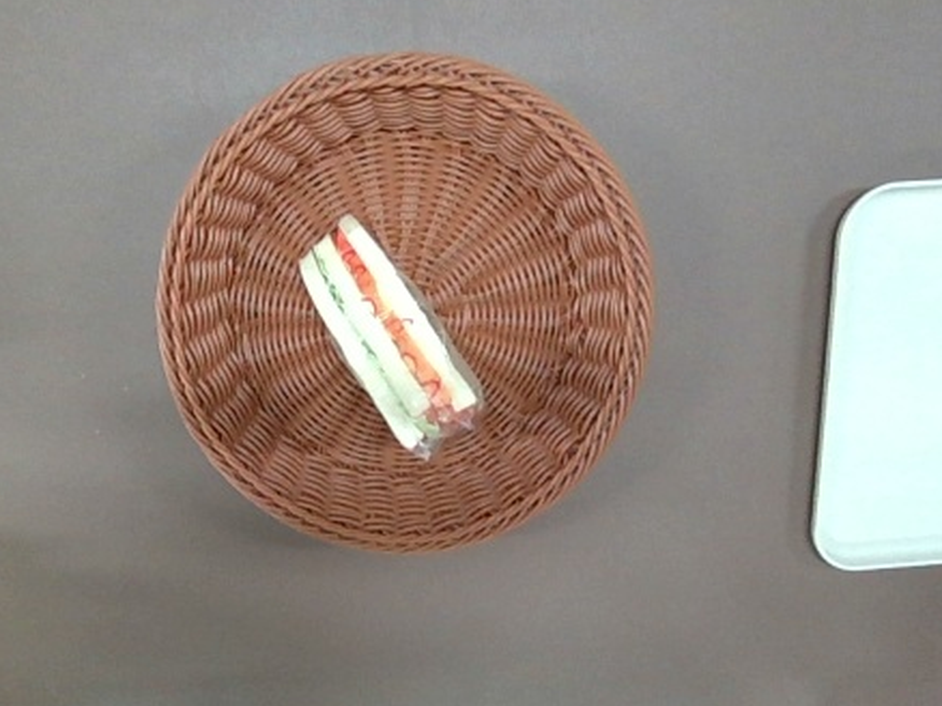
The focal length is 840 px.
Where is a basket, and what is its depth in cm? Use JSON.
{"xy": [500, 205], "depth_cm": 51.3}
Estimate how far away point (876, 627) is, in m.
0.621
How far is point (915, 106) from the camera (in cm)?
51.5
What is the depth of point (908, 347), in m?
0.559
